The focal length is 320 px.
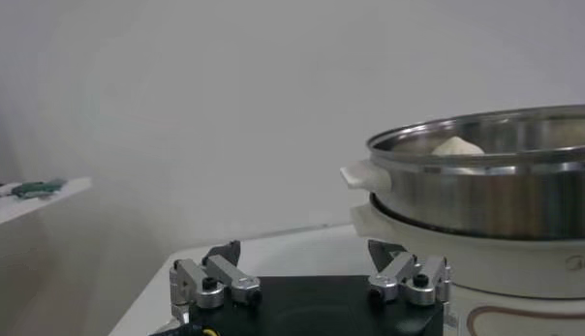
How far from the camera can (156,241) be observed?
2.409 ft

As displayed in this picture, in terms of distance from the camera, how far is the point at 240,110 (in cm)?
66.9

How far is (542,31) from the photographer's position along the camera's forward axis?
636mm

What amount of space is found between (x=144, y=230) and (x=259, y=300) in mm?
654

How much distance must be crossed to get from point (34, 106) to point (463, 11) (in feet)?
2.969

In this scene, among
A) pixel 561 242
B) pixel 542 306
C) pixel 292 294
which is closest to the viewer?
pixel 292 294

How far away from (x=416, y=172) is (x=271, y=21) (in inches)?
18.69

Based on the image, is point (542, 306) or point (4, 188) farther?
point (4, 188)

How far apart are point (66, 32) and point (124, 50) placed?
121 mm

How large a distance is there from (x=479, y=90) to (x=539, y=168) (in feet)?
1.628

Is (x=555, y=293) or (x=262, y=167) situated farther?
(x=262, y=167)

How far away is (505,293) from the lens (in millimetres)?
273

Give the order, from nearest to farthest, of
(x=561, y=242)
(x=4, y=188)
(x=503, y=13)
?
(x=561, y=242) → (x=4, y=188) → (x=503, y=13)

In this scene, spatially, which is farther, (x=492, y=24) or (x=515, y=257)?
(x=492, y=24)

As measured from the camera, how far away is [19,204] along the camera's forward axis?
0.460 m

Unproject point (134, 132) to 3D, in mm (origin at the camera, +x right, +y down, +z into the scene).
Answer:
(-342, -77, 679)

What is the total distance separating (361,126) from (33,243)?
31.69 inches

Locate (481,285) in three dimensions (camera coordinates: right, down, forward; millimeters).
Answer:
(168, 104, 281)

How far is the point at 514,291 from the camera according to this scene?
0.269 meters

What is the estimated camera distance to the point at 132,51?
2.110 ft

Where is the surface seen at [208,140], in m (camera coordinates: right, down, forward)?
(-0.181, -0.058, 0.683)

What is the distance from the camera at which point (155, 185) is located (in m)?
0.705

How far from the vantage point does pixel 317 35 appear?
2.087ft
